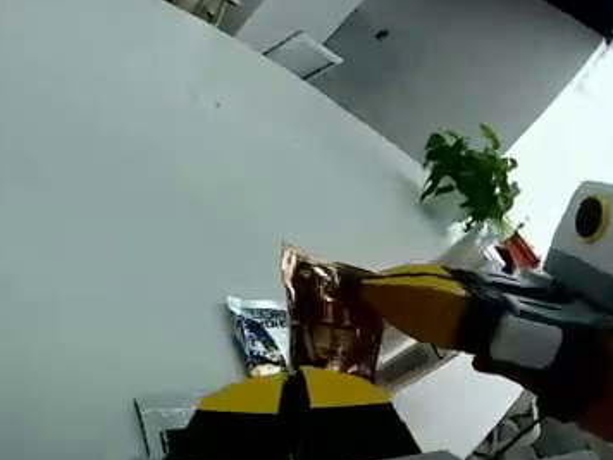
Would you say the point at 33,422 or the point at 18,123 is farther from the camera? Return JSON. Answer: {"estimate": "point at 18,123"}
Check whether the white table at 31,171 lies at a greater depth than the point at 233,202. Return JSON. Answer: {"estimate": false}
If you measured straight from the point at 503,173 to the white table at 31,171 with a ruler, what would you get, in cm? Return JSON. Answer: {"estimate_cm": 121.3}
What depth does the camera see the point at 253,264 at, in cm? Return JSON. Answer: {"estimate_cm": 35.1}
Tell me the distance between the camera and the point at 45,55. I need it in cm. Return JSON. Answer: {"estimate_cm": 31.6}
